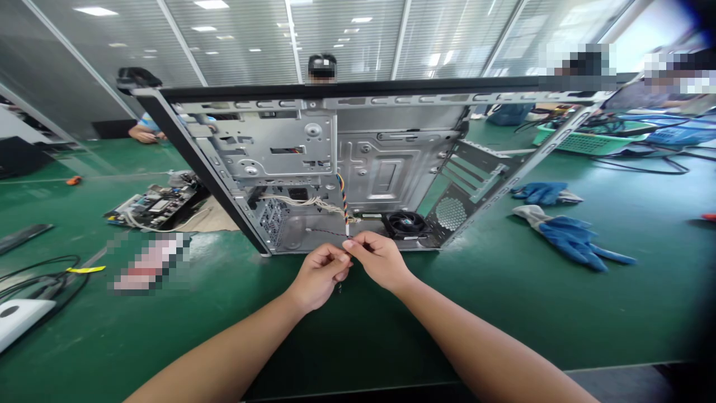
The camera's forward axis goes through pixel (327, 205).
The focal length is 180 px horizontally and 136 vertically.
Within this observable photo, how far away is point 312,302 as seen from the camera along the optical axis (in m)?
0.262

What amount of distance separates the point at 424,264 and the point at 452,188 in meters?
0.217

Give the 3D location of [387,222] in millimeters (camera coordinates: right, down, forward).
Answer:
(136, 51, 401)

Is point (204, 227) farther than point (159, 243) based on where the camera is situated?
No

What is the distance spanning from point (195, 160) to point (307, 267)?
0.240 meters

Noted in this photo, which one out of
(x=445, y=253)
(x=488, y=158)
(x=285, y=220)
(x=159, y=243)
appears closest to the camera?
(x=488, y=158)

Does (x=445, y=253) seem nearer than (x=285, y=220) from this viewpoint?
Yes

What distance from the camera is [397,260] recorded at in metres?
0.252

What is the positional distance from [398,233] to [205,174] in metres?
0.361

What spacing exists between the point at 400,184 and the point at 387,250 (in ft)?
0.786

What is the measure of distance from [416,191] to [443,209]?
0.283ft

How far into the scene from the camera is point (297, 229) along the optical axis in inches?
18.40

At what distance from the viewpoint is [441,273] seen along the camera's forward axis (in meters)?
0.347

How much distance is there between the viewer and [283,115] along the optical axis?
162mm

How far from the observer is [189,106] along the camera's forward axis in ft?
0.491

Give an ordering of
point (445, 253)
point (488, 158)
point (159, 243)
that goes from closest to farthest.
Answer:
point (488, 158), point (445, 253), point (159, 243)

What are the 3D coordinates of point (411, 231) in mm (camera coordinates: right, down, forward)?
(177, 72, 372)

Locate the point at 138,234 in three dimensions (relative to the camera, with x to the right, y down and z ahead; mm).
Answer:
(-564, 113, 521)

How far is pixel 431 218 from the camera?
428 millimetres

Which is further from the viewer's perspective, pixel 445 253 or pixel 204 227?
pixel 204 227

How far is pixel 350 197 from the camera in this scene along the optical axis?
17.65 inches

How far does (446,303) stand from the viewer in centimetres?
22.5

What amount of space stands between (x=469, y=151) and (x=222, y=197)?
1.336 feet
